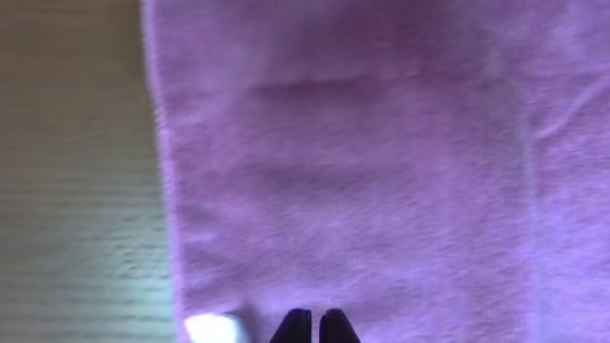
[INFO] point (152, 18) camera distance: 15.6 cm
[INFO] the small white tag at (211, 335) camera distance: 17.4 cm
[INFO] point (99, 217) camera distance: 16.6 cm
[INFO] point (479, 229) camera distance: 17.3 cm
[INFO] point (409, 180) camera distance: 16.9 cm
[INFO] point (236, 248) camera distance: 17.0 cm
